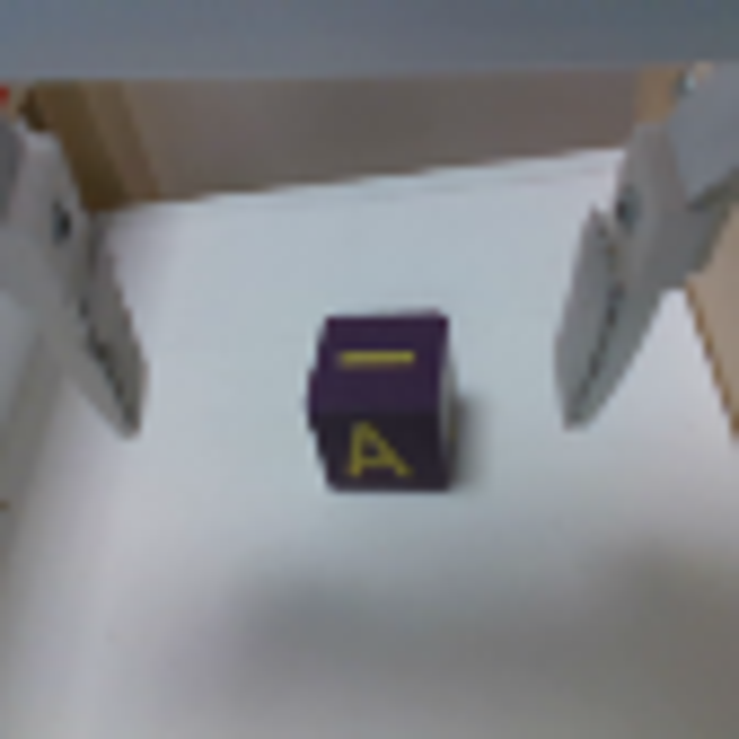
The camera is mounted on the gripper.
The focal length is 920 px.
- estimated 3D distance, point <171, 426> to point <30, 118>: 5in
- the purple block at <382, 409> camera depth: 9in
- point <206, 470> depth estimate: 11in
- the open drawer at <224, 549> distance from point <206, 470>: 1in
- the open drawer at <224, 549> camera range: 10in
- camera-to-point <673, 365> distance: 11in
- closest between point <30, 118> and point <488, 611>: point <488, 611>
